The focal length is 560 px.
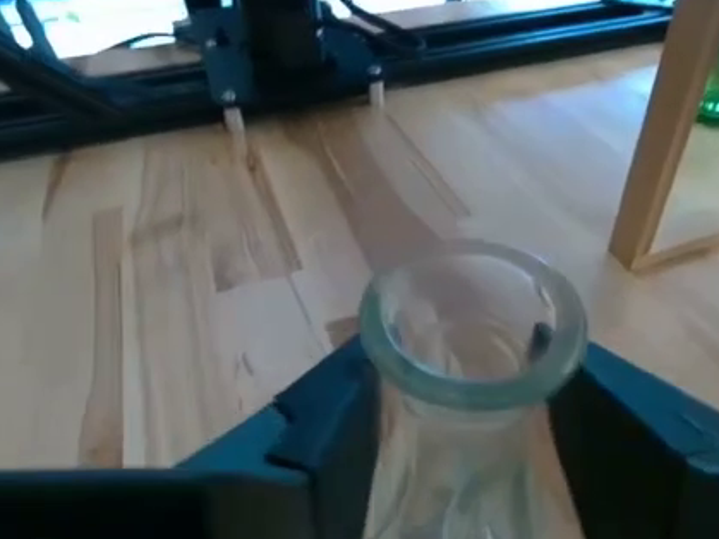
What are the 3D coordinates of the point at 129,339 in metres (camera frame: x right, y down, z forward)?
(-0.104, 0.032, 0.265)

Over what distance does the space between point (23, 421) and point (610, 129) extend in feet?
1.237

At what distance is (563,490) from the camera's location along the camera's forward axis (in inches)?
7.59

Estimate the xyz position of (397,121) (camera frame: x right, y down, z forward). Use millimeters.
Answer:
(28, -109, 404)

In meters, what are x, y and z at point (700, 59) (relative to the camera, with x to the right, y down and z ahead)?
(0.130, -0.080, 0.198)

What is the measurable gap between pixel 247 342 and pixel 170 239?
0.312 ft

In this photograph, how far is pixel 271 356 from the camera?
0.820 feet

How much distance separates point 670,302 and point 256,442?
24.7cm

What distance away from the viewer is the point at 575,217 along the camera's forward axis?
1.007 ft

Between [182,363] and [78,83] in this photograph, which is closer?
[182,363]

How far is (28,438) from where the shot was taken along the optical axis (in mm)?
230

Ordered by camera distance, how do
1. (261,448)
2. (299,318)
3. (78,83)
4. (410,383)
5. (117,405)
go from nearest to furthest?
(261,448) < (410,383) < (117,405) < (299,318) < (78,83)

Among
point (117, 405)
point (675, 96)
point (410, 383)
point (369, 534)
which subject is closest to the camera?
point (410, 383)

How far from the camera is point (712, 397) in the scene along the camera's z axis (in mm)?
214

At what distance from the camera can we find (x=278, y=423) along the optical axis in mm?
69

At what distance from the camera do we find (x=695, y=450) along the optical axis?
0.057 m

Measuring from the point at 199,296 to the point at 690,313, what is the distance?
236 mm

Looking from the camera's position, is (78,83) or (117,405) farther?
(78,83)

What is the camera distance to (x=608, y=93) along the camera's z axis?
0.417 metres

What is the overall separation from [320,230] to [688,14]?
20.2 centimetres

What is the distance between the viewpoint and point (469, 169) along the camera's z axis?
0.351m

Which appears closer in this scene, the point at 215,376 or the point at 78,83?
the point at 215,376
